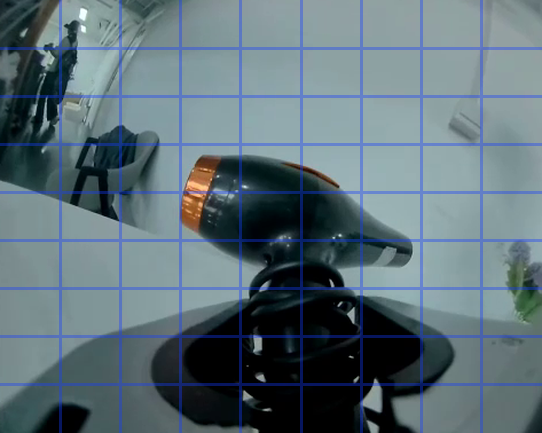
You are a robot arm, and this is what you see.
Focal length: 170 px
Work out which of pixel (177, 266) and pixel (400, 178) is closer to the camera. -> Pixel (177, 266).
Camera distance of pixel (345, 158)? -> 43 centimeters.
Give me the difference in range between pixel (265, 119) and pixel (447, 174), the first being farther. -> 24 centimeters.
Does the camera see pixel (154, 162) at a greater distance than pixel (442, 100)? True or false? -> True.
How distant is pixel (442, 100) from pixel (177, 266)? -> 76 centimeters.
